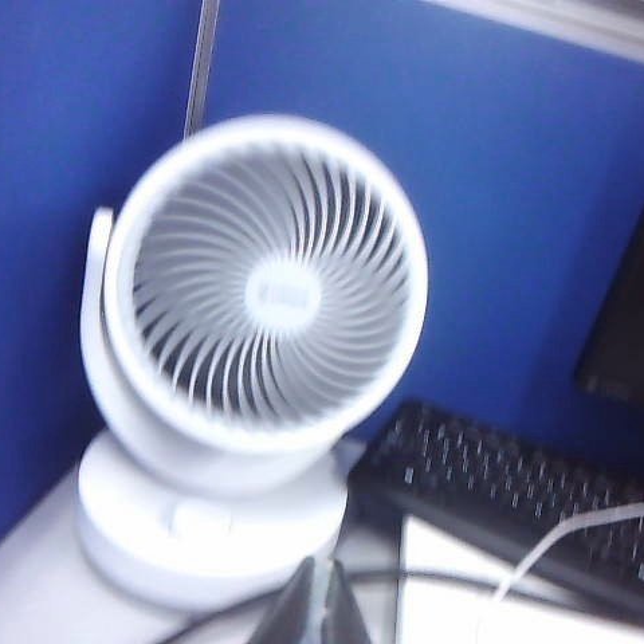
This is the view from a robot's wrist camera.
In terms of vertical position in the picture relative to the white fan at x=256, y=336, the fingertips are further down.
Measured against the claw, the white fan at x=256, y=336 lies left.
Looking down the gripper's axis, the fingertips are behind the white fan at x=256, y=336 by 29 centimeters.
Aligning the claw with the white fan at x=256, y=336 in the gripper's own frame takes 8 centimeters to the left and 13 centimeters down.
